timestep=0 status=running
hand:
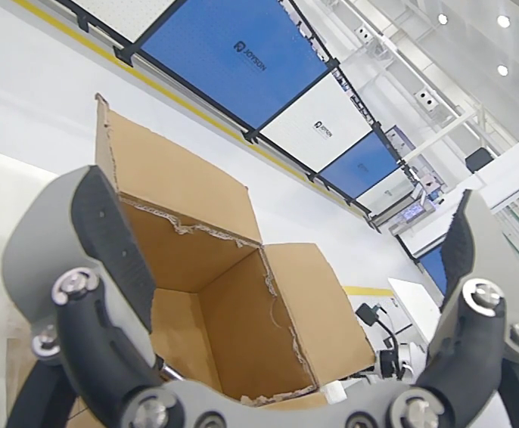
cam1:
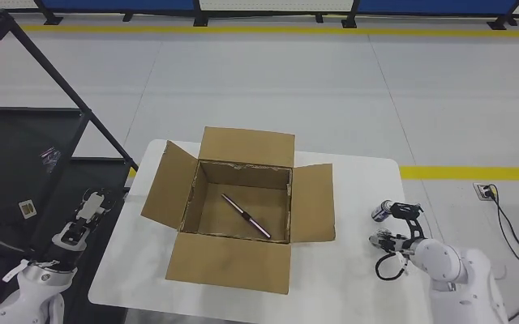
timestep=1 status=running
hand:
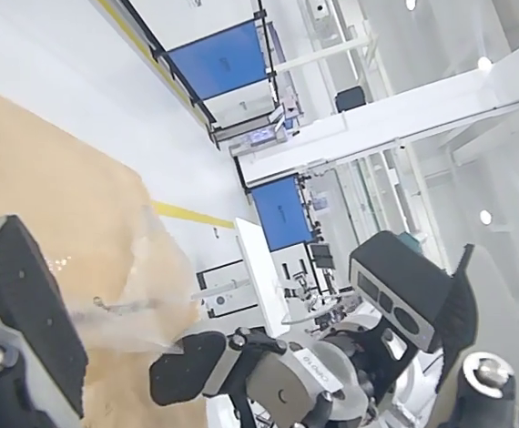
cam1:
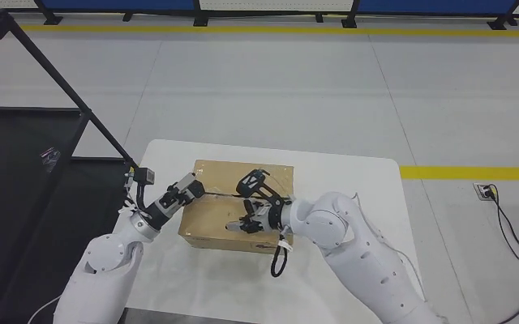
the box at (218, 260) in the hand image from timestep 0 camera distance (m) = 0.59
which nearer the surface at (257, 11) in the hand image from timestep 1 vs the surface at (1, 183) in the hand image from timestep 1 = surface at (1, 183) in the hand image from timestep 1
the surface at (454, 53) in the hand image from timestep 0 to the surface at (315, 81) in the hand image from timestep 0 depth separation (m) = 4.66
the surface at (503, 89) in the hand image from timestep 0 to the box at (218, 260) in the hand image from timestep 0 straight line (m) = 9.06
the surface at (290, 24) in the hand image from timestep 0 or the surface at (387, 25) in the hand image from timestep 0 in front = surface at (290, 24) in the hand image from timestep 0
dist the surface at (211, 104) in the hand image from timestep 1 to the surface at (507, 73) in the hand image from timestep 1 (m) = 3.28
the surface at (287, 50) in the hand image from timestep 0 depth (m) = 2.77
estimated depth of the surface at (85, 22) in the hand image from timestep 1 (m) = 2.51
